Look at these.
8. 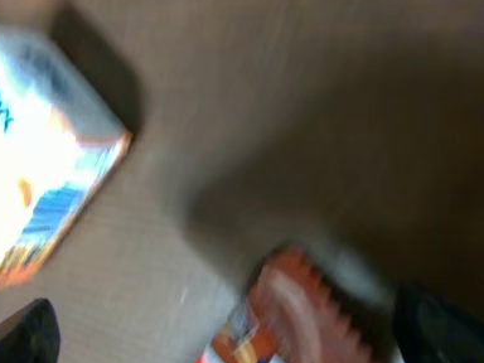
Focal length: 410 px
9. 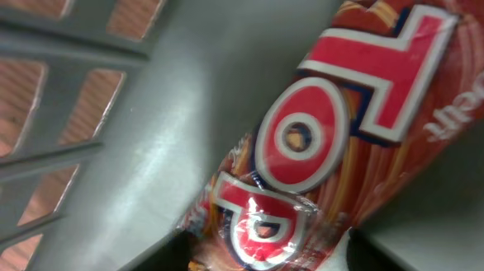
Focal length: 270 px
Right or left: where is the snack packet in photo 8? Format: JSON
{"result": "left"}

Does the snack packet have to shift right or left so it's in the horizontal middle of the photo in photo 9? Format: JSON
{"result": "left"}

